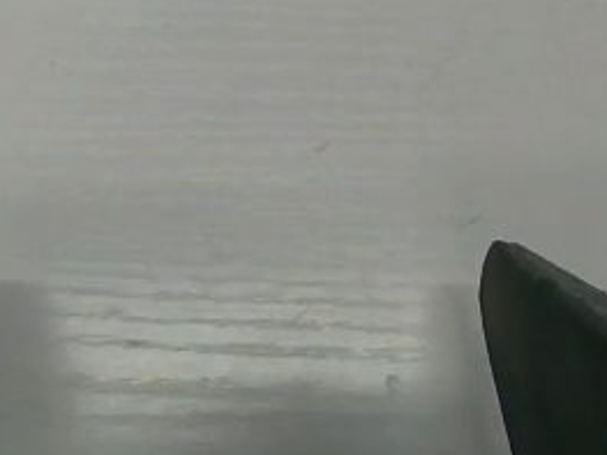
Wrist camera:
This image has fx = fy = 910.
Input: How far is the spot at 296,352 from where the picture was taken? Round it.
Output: Estimated at 0.17 meters.
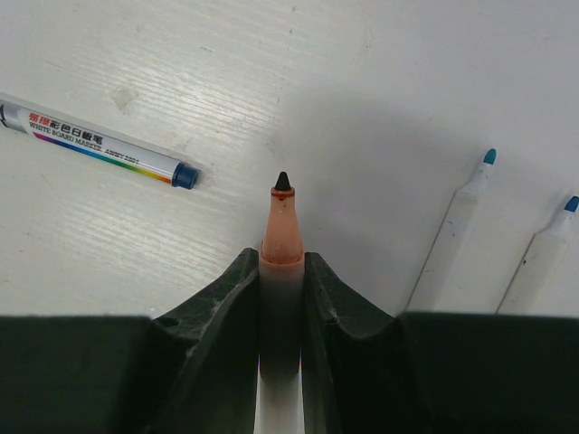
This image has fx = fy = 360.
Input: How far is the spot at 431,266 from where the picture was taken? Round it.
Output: Estimated at 0.16 meters.
